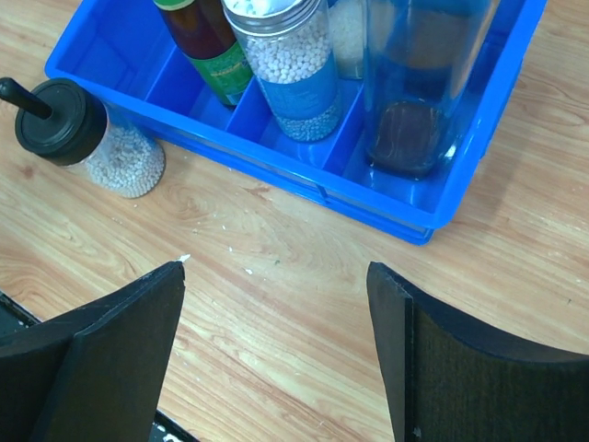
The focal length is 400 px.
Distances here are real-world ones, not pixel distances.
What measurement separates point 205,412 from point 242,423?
3.2 centimetres

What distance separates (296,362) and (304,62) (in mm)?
221

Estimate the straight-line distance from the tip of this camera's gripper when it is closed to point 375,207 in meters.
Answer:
0.11

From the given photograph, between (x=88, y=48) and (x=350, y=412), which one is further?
(x=88, y=48)

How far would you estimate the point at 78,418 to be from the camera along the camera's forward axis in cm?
7.6

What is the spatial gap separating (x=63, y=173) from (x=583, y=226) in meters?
0.47

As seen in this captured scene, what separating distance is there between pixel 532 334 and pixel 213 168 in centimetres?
29.1

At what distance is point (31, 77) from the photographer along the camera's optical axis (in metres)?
0.45

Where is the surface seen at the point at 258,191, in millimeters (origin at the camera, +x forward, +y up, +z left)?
(353, 26, 32)

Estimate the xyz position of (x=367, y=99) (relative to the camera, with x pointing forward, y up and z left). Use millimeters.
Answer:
(247, 76, -46)

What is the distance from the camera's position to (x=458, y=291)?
0.30m

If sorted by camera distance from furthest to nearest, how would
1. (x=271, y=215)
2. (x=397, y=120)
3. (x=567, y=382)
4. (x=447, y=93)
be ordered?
(x=271, y=215) > (x=397, y=120) > (x=447, y=93) > (x=567, y=382)

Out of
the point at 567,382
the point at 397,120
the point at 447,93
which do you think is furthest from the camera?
the point at 397,120

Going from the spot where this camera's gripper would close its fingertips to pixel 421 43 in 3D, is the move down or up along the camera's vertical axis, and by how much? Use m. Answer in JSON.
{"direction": "up", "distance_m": 0.099}

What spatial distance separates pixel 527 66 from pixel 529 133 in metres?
0.06

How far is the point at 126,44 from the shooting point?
1.237 feet

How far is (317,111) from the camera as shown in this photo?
30.0cm

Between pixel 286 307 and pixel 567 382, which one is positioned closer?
pixel 567 382

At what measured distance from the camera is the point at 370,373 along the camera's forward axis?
0.980 ft

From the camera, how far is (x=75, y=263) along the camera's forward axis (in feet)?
1.24

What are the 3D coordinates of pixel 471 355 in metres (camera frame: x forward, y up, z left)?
(0.064, -0.022, -0.029)

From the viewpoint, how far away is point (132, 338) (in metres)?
0.10

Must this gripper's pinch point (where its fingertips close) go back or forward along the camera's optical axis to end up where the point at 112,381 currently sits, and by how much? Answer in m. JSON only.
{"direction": "back", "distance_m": 0.060}

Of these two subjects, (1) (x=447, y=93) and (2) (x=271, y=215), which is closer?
(1) (x=447, y=93)

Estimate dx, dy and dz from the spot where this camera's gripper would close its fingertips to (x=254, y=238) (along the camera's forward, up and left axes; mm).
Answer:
(195, 4, 27)

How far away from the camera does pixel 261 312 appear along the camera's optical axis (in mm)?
327

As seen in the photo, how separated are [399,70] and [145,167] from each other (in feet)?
0.81
